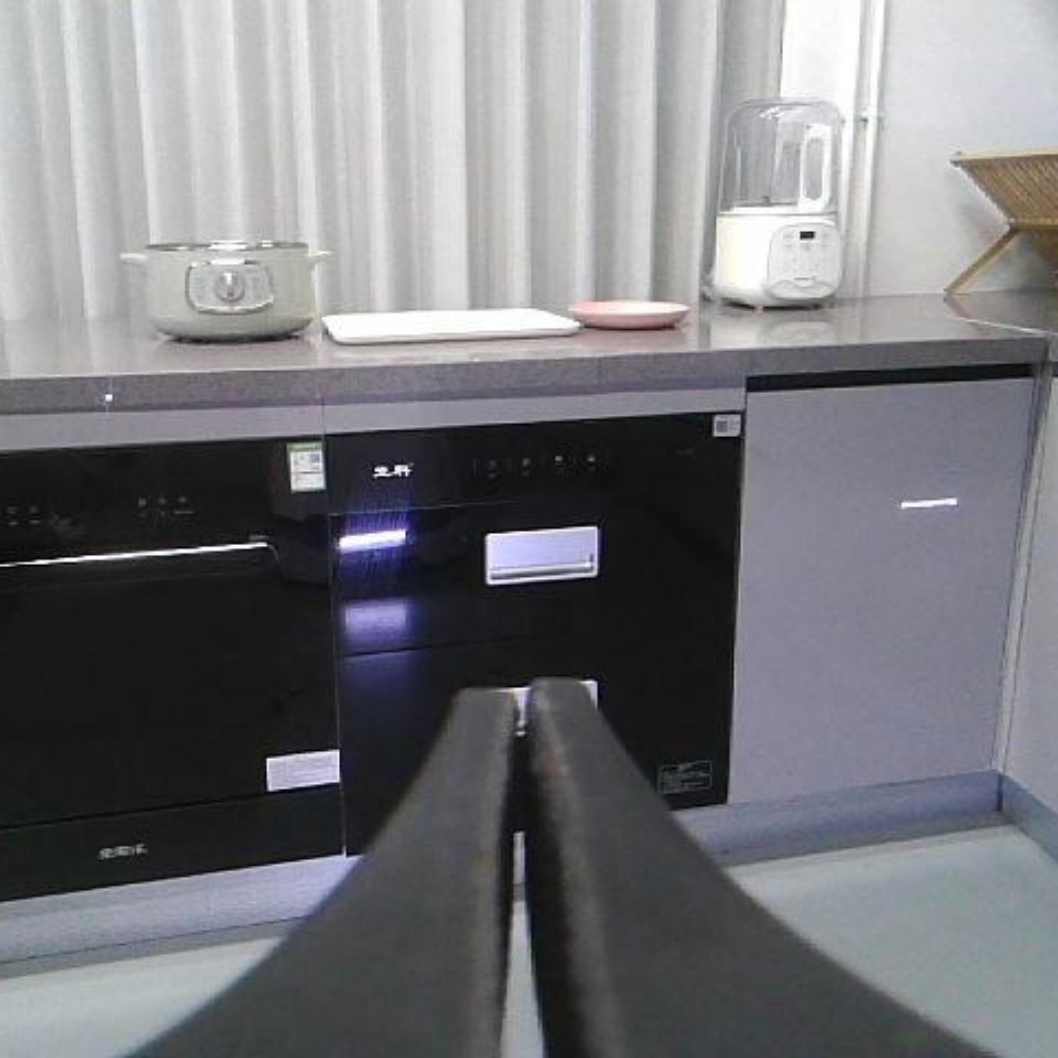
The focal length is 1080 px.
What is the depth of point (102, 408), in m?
1.340
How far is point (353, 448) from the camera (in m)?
1.420
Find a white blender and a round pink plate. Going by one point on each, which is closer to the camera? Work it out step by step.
White blender: at (779, 203), depth ≈ 199.4 cm
Round pink plate: at (627, 311), depth ≈ 180.6 cm
Comparison: 180.6 < 199.4
Answer: round pink plate
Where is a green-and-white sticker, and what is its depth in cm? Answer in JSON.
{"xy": [305, 468], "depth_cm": 141.3}
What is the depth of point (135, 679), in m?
1.434
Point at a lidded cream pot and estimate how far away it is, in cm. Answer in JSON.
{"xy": [225, 287], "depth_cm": 153.1}
